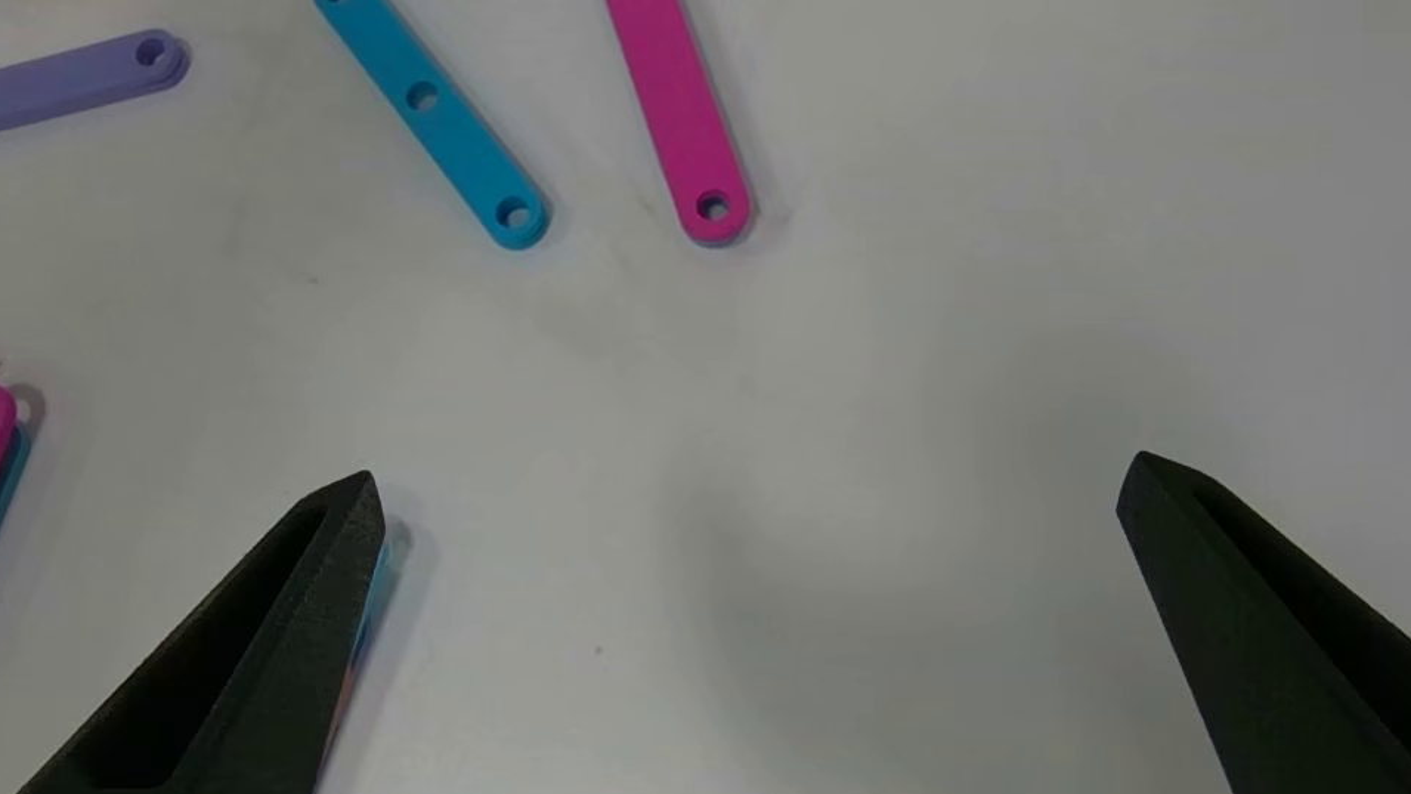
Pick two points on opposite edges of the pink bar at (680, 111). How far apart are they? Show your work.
True span: about 2.1 cm
Opposite edges: (648, 122), (718, 99)
Apparent span = sqrt((718 - 648)^2 + (122 - 99)^2) = 74 px
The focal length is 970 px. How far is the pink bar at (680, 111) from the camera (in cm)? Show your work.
Depth = focal length * true span / apparent span = 970 * 2.1 / 74 = 27.5 cm
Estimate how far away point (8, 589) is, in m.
0.279
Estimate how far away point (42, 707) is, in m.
0.270
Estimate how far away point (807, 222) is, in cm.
27.0
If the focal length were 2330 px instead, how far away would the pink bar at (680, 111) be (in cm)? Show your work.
Depth = focal length * true span / apparent span = 2330 * 2.1 / 74 = 66.1 cm
